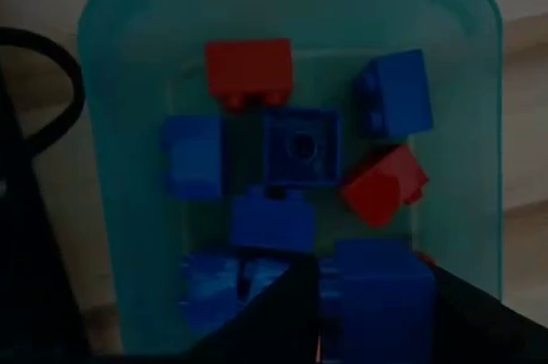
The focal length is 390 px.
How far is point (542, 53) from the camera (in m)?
0.196
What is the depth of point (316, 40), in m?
0.175
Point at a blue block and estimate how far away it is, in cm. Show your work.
Position in the image: (390, 84)
Edges: (385, 56), (399, 136)
Apparent size = √((399 - 385)² + (136 - 56)²) = 81 px
True size ≈ 3.1 cm
Depth = focal length × true size / apparent size = 390 × 3.1 / 81 = 14.9 cm
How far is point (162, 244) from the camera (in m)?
0.168
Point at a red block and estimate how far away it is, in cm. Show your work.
Position in the image: (247, 64)
Edges: (207, 77), (292, 73)
Apparent size = √((292 - 207)² + (77 - 73)²) = 85 px
True size ≈ 3.2 cm
Depth = focal length × true size / apparent size = 390 × 3.2 / 85 = 14.7 cm
